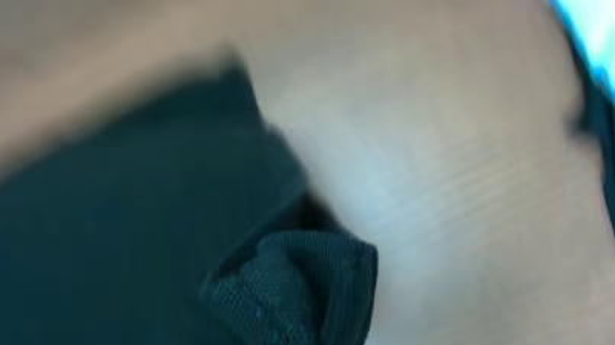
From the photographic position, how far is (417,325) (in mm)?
368

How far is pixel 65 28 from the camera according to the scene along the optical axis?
18.26 inches

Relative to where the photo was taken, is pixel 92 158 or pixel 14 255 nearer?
pixel 14 255

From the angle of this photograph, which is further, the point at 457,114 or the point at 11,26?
the point at 11,26

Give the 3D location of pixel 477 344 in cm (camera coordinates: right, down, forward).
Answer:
(12.6, 12.7, 35.8)

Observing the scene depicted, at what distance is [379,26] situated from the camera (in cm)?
42.2

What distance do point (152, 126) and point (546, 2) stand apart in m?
0.34

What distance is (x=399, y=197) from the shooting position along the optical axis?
39.0 cm

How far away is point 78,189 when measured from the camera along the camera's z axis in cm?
41.5

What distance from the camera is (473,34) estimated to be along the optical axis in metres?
0.41

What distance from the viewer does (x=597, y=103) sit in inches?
14.60

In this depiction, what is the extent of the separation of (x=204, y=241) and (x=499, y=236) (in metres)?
0.22

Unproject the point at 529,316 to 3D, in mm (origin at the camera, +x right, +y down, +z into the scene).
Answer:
(163, 106, 357)

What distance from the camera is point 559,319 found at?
0.35 meters

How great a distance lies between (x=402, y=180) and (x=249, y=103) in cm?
14.4

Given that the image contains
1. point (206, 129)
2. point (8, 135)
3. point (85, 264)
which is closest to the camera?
point (85, 264)

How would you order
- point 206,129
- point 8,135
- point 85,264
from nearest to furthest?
point 85,264 → point 206,129 → point 8,135

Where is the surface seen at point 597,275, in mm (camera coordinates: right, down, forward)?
(212, 75, 355)

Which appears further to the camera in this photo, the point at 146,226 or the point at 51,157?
the point at 51,157

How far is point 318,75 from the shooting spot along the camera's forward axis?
1.385 feet

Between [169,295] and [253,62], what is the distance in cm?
20.5

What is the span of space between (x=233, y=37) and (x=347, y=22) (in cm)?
9.9

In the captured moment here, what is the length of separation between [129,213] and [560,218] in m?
0.33
